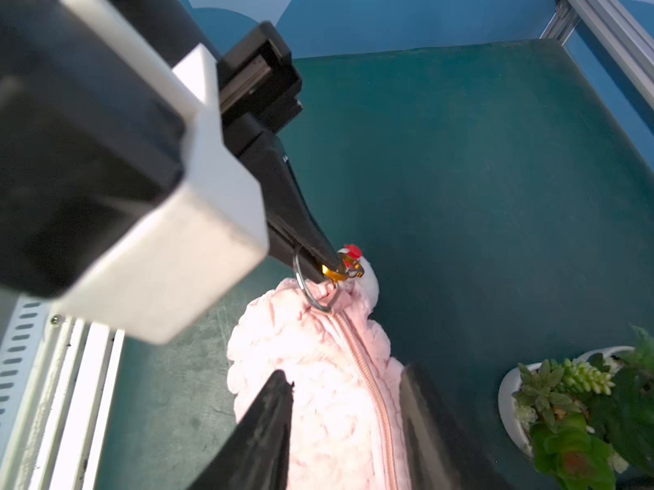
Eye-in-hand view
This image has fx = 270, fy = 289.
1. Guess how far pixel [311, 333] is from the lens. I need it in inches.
Roughly 7.1 in.
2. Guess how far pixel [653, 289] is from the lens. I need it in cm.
Estimated at 32.5 cm.
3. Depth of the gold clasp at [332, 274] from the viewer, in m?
Estimated at 0.168 m.
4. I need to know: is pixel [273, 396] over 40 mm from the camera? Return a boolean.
True
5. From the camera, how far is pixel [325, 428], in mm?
Roughly 174 mm.
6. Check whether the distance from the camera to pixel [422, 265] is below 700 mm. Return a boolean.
True
